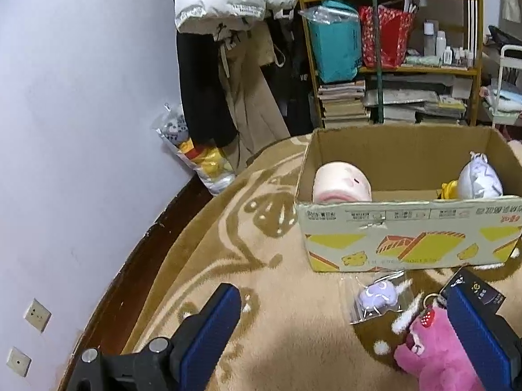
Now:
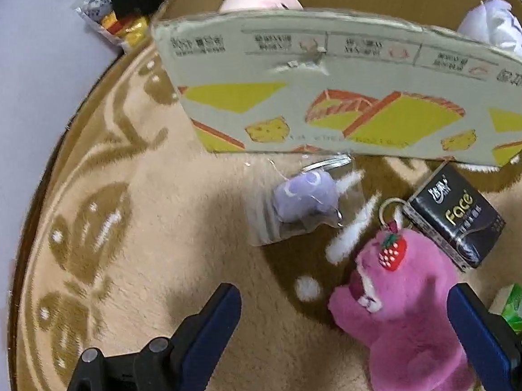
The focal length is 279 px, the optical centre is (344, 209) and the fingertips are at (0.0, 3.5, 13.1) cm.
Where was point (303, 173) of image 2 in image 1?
[375, 283]
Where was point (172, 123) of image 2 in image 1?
[282, 251]
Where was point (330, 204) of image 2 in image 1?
[393, 299]
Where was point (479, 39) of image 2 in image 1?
[466, 190]
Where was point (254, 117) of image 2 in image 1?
[348, 251]
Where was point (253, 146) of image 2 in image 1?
[345, 268]
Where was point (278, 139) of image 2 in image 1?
[360, 263]
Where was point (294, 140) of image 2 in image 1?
[370, 264]
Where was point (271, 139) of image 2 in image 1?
[356, 263]
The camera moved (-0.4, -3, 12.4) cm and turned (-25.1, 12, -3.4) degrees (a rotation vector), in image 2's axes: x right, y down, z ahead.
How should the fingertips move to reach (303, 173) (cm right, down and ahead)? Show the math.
Match in image 1: (375, 283)
Lens distortion: too large to triangulate
Estimated depth ~ 17.9 cm
Right of the camera = (x - centre x) * depth / focal length = (303 - 344) * 17.9 / 279 = -2.6 cm
Down from the camera = (y - centre y) * depth / focal length = (173 - 209) * 17.9 / 279 = -2.3 cm
From the fingertips = (right, down, depth) - fingertips = (-2.6, -2.3, 17.9) - (0.0, 3.5, 13.1) = (-2.6, -5.8, 4.8) cm
Between the fingers? no
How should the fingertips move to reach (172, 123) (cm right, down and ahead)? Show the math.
Match in image 1: (282, 251)
Lens distortion: too large to triangulate
Estimated depth ~ 19.7 cm
Right of the camera ~ -14.8 cm
Down from the camera ~ -7.4 cm
From the fingertips = (right, down, depth) - fingertips = (-14.8, -7.4, 19.7) - (0.0, 3.5, 13.1) = (-14.8, -10.9, 6.6) cm
Between the fingers? no
